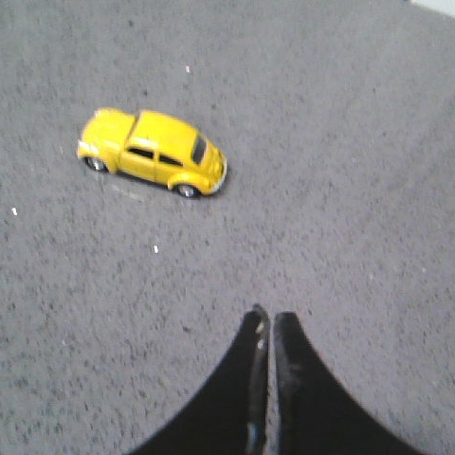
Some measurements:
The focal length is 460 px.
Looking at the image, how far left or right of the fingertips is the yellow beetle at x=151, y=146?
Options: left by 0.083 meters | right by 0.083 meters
left by 0.083 meters
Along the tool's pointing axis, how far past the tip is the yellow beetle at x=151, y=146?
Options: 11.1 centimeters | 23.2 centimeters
23.2 centimeters
